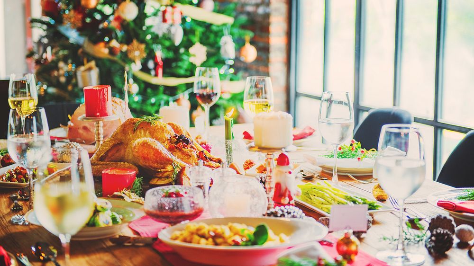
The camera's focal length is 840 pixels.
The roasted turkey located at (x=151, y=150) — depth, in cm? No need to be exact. 192 centimetres
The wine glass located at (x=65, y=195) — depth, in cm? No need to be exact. 137 centimetres
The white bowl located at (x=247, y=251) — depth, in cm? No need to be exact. 144 centimetres
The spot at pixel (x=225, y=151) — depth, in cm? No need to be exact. 210 centimetres
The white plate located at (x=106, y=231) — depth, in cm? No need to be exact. 162 centimetres
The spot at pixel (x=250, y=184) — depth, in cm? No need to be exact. 165 centimetres
